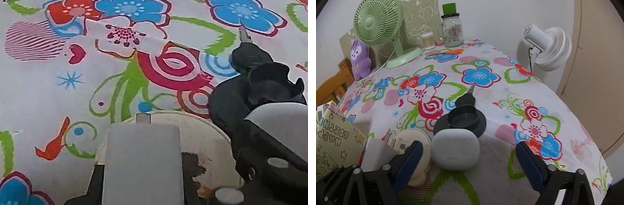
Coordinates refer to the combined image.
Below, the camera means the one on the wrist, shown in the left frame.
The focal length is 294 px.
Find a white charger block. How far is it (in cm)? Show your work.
Pixel: (143, 194)
Edge pixels: (102, 194), (183, 192)
Size in the image = √((183 − 102)² + (194 − 192)²) = 81 px
Physical size ≈ 2.5 cm
Depth = focal length × physical size ÷ size in the image = 294 × 2.5 ÷ 81 = 9.1 cm
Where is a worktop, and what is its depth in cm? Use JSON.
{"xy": [39, 70], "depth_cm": 19.8}
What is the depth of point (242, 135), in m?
0.117
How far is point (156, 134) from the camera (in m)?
0.101
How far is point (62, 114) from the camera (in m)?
0.170
